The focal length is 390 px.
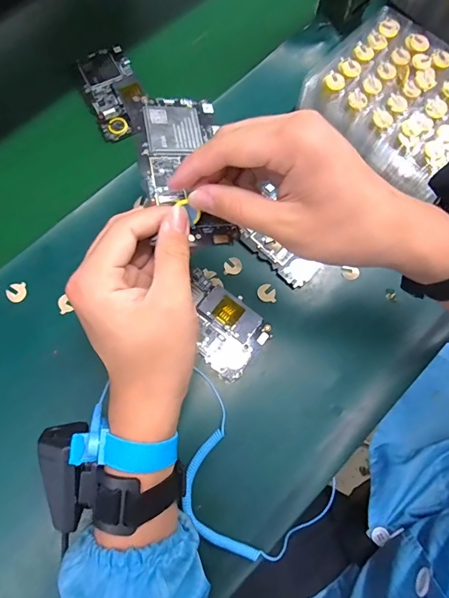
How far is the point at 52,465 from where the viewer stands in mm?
270

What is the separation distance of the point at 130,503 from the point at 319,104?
40.1 cm

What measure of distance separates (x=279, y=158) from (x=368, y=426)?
0.848ft

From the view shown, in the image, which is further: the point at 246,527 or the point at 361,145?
the point at 361,145

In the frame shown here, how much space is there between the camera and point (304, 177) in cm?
21.8

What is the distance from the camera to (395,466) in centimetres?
49.2

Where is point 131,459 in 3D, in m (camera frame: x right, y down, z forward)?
(-0.060, 0.104, 0.254)

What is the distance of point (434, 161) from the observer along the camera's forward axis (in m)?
0.379

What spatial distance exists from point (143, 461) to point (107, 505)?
33 mm

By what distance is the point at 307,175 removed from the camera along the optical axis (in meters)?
0.216

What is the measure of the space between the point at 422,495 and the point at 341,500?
0.106 meters

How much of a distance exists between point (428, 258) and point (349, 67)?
0.267 m

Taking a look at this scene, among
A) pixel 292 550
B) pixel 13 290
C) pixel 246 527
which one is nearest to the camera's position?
pixel 246 527

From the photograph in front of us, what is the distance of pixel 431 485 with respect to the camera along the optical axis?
0.466 m

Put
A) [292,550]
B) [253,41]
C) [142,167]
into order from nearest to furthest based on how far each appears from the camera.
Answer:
[142,167] → [292,550] → [253,41]

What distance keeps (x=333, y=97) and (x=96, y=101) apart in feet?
0.867

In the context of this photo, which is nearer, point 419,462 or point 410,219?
point 410,219

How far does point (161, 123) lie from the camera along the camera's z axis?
0.296 meters

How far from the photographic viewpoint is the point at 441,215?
253mm

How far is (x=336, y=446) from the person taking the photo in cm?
35.5

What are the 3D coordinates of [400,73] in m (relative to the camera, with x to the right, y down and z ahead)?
(0.180, -0.231, 0.401)

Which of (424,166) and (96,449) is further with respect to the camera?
(424,166)

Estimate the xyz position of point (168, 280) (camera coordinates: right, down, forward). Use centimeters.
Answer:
(-3.5, -1.2, 24.4)
